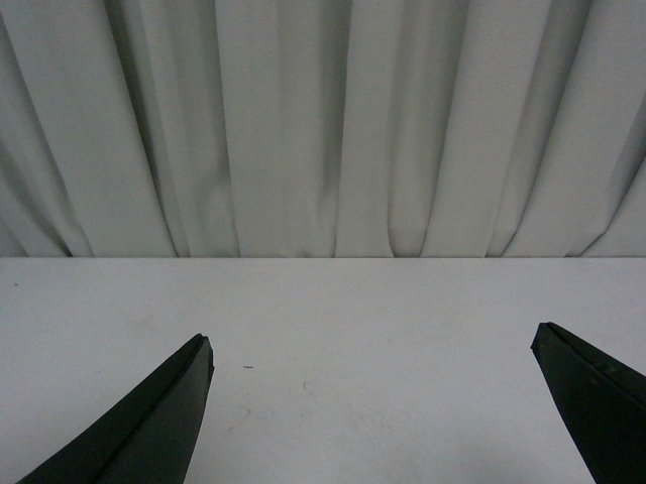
The distance from the camera to pixel (111, 93) comes out to 461 millimetres.
The straight-line distance between pixel (447, 368) and pixel (616, 119) is 350 millimetres.
The camera is separated from pixel (87, 161) by 514 millimetres.
A straight line from pixel (449, 375) to pixel (166, 265) would be 425 millimetres long.
Judging by eye, pixel (449, 375) is 424 millimetres from the camera.
Pixel (58, 201) and pixel (616, 119) differ in depth, and the closer of them is pixel (616, 119).
Measured from the camera, the closer of pixel (166, 265) and pixel (447, 368) is pixel (447, 368).
Going straight from pixel (58, 201) to pixel (111, 93) covers 200 millimetres.
